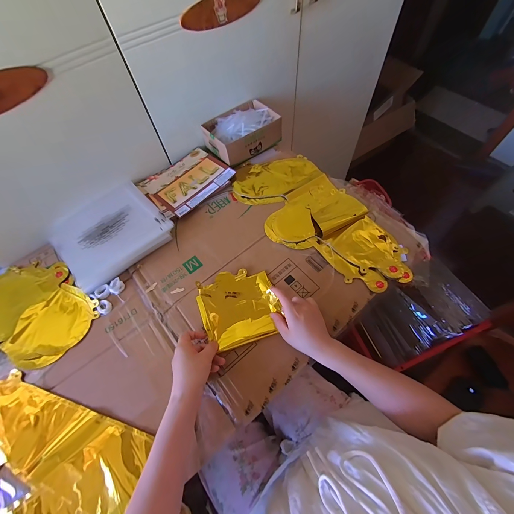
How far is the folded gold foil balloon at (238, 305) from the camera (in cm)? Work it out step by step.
Endpoints: (203, 327), (278, 299)
Real size ≈ 15.3 cm
Size in pixels = √((278 - 203)² + (327 - 299)²) = 80 px
Focal length ≈ 250 px
Distance = focal length · real size / size in pixels = 250 · 15.3 / 80 = 47.8 cm
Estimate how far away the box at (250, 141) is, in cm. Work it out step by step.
Endpoints: (209, 150), (279, 114)
Real size ≈ 21.2 cm
Size in pixels = √((279 - 209)² + (150 - 114)²) = 79 px
Distance = focal length · real size / size in pixels = 250 · 21.2 / 79 = 67.1 cm
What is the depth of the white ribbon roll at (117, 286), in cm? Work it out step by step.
Endpoints: (110, 293), (122, 281)
Real size ≈ 3.4 cm
Size in pixels = √((122 - 110)² + (293 - 281)²) = 17 px
Distance = focal length · real size / size in pixels = 250 · 3.4 / 17 = 50.0 cm
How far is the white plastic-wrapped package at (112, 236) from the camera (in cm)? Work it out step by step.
Endpoints: (65, 263), (156, 206)
Real size ≈ 23.9 cm
Size in pixels = √((156 - 65)² + (263 - 206)²) = 107 px
Distance = focal length · real size / size in pixels = 250 · 23.9 / 107 = 55.8 cm
